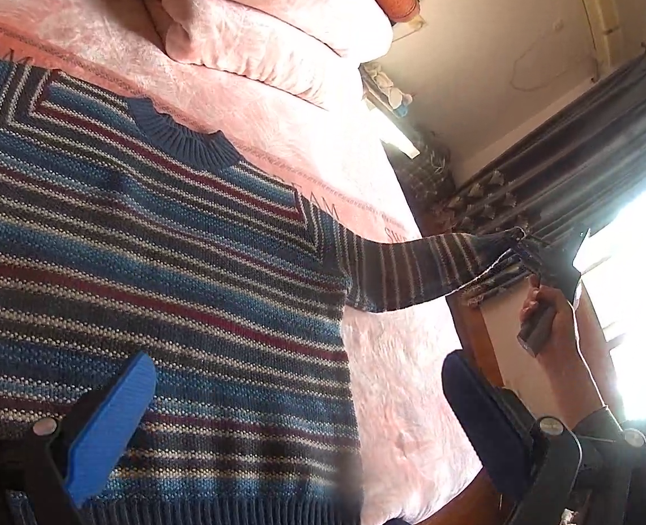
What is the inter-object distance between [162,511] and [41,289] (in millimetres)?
204

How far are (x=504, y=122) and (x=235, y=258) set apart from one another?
2.92 meters

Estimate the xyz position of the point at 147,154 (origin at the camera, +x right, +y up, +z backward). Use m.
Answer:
(-0.214, 0.134, -0.375)

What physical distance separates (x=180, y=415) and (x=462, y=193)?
9.319 feet

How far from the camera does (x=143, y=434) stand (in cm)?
22.9

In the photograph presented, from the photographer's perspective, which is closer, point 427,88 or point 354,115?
point 354,115

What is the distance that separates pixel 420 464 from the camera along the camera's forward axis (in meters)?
0.48

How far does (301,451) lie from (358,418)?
5.09 inches

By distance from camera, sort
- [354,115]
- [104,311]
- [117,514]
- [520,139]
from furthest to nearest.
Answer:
1. [520,139]
2. [354,115]
3. [104,311]
4. [117,514]

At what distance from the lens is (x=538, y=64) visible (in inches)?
78.78

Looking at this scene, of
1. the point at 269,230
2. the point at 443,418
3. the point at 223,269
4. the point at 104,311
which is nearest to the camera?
the point at 104,311

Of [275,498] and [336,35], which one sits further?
[336,35]

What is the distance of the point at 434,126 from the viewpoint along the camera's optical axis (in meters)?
2.44

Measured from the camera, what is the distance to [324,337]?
0.45 metres

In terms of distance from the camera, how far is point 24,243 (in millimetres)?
215

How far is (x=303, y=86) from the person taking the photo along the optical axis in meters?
0.79

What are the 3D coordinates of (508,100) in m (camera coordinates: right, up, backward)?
(1.515, 1.285, -2.300)

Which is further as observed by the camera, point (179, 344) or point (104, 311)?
point (179, 344)

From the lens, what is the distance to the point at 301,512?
29.0cm

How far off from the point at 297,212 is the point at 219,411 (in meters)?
0.34

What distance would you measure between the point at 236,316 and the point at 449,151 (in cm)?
259.4

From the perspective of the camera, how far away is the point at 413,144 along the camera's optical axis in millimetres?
1940

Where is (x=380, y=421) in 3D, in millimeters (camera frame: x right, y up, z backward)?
(87, -233, -472)
